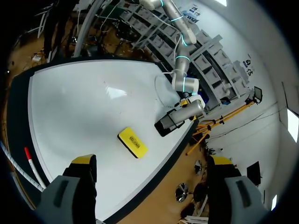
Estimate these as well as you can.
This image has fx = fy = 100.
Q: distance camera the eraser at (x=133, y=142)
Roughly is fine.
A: It's roughly 31 cm from the lens.
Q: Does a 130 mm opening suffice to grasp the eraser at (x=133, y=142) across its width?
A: Yes
